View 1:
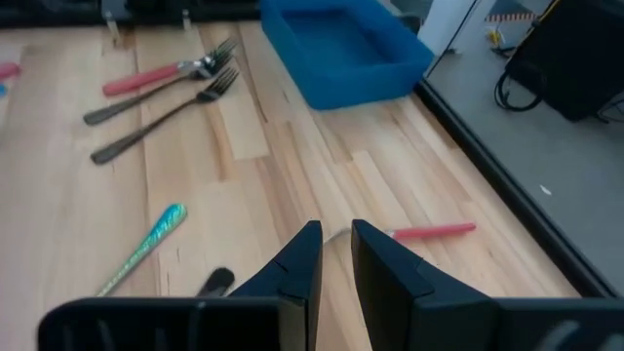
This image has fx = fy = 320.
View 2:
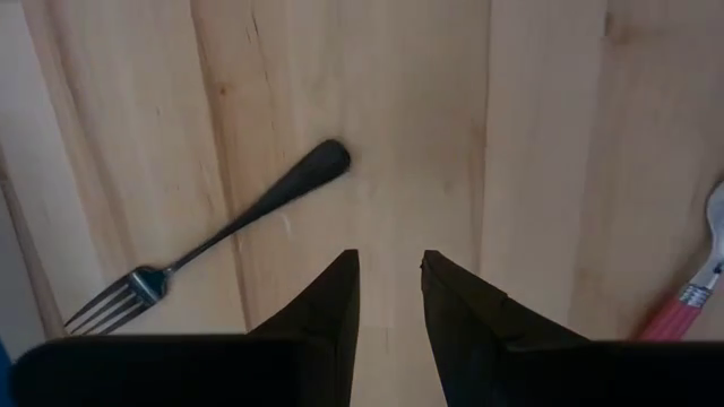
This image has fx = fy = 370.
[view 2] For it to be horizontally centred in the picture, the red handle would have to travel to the left.
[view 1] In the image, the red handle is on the left.
